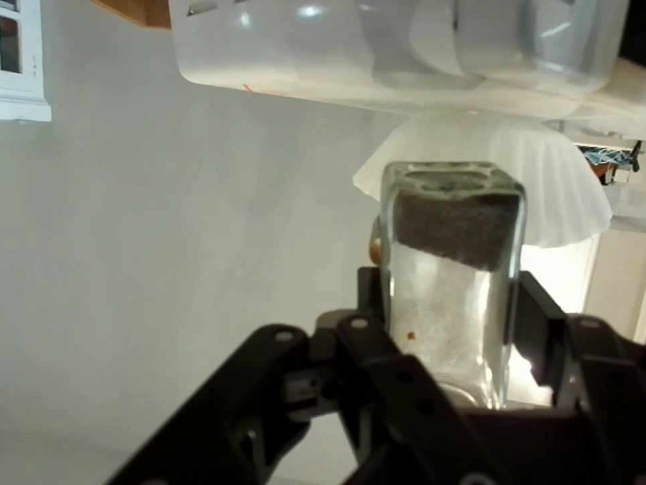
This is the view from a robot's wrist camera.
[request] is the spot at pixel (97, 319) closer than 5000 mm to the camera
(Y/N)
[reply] Y.
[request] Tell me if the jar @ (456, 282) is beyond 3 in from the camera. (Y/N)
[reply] Y.
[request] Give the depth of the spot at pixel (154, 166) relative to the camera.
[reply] 194.6 cm.
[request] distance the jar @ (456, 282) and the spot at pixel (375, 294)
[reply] 2.4 cm.
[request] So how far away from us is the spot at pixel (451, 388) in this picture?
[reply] 15.1 cm.
